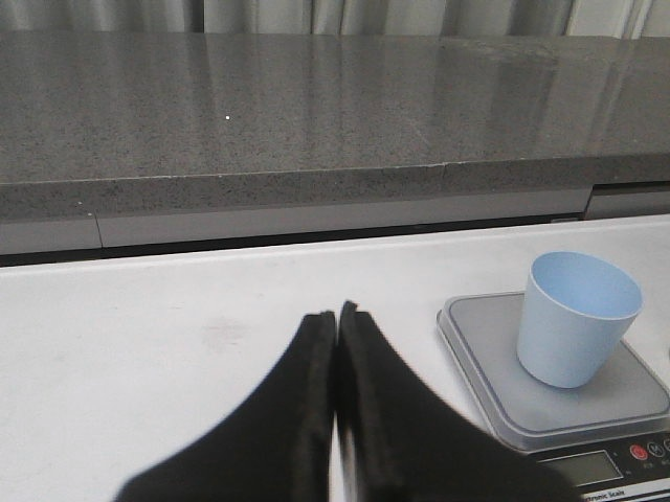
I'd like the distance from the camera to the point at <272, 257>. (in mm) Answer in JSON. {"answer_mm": 569}
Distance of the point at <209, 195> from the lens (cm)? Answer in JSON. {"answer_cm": 53.3}
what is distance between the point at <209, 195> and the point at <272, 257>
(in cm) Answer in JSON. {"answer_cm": 9.8}
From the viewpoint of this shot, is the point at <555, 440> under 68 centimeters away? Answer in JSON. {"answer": true}
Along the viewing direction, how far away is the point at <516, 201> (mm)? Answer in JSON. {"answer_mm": 644}
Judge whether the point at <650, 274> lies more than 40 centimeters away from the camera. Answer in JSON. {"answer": true}
